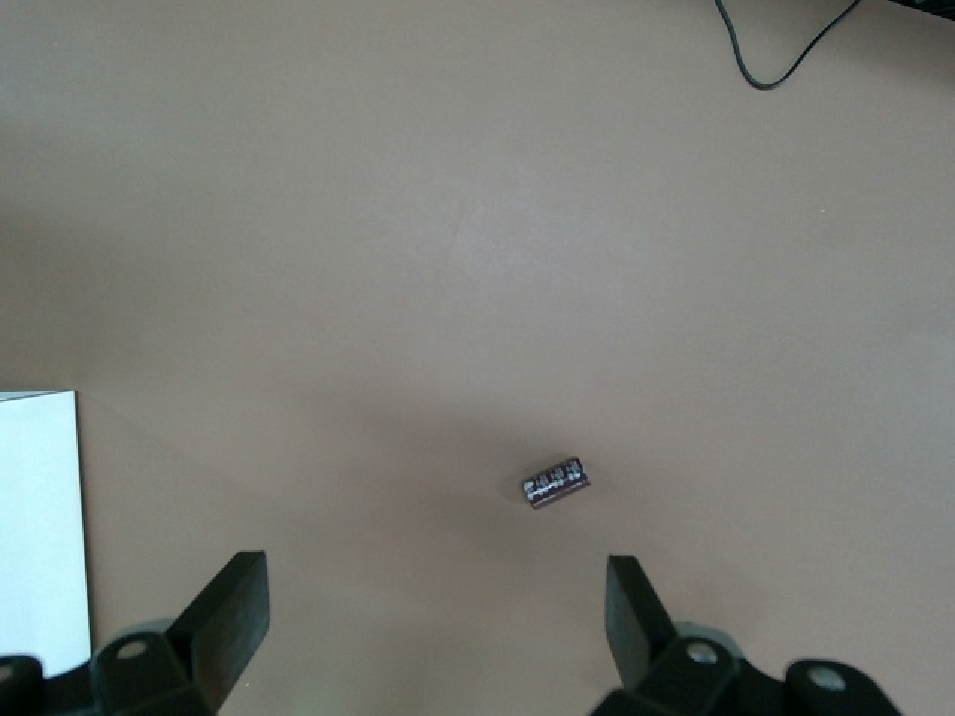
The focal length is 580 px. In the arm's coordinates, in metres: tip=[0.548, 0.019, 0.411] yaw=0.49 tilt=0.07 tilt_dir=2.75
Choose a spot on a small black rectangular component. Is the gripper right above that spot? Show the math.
Small black rectangular component: pixel (564, 478)
Spot straight below the gripper: (486, 395)
Gap right in the picture ≈ 0.075 m
Gap up in the picture ≈ -0.078 m
Picture right, in the arm's axes = (cos(yaw), sin(yaw)) = (cos(0.49), sin(0.49)) = (0.882, 0.471)
Picture up, in the arm's axes = (-sin(yaw), cos(yaw)) = (-0.471, 0.882)
Move = gap right × picture right + gap up × picture up = 0.075 × (0.882, 0.471) + (-0.078) × (-0.471, 0.882) = (0.103, -0.033) m
Target = tip + move = (0.548, 0.019) + (0.103, -0.033) = (0.651, -0.014) m
Distance to move = √(0.103² + (-0.033)²) = 0.108 m
Lined up (within 0.02 m)? 0.108 ≥ 0.02, so no
